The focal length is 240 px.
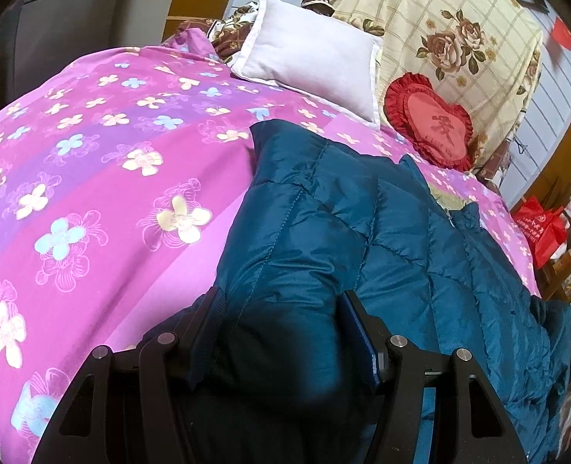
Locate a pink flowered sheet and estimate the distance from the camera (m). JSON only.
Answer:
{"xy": [91, 178], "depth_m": 0.146}

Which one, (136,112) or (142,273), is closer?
(142,273)

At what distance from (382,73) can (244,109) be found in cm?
65.7

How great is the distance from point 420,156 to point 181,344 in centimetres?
85.7

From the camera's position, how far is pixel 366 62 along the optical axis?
21.30 inches

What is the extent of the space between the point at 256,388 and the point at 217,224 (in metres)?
0.114

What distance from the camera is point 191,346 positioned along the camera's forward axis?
0.224 feet

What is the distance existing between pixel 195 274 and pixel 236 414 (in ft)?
0.278

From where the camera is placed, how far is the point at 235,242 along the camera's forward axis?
12.8 cm

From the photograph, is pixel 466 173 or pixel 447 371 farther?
pixel 466 173

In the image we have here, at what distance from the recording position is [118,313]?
0.322 feet

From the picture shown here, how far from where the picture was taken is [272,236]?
12.6 cm

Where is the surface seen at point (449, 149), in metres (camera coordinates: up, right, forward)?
(0.306, 0.605, 0.685)

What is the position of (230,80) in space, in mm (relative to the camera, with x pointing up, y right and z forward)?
(324, -115, 423)

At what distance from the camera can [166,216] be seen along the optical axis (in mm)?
149

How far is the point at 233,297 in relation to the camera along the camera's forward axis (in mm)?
110

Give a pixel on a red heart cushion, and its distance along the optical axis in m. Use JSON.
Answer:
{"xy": [434, 128], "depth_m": 0.676}

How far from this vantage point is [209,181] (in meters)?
0.188

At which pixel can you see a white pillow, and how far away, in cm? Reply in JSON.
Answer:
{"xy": [315, 59], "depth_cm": 48.2}

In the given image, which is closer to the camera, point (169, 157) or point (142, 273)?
point (142, 273)
